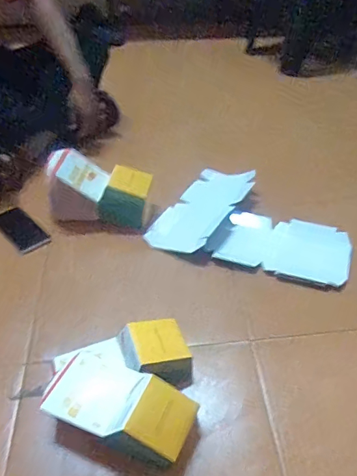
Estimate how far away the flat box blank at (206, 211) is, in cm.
101.9
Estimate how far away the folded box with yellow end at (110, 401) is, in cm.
63.9
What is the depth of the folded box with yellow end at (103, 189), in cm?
98.4
